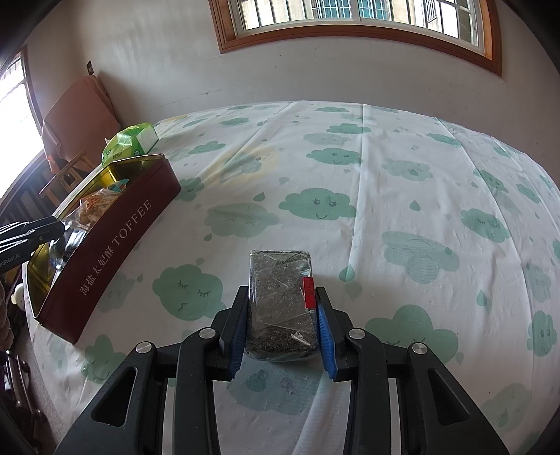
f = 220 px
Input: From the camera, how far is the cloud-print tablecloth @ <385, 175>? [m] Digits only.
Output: 0.208
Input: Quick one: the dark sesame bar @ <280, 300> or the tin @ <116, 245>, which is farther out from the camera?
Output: tin
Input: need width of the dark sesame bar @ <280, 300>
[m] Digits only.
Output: 0.034
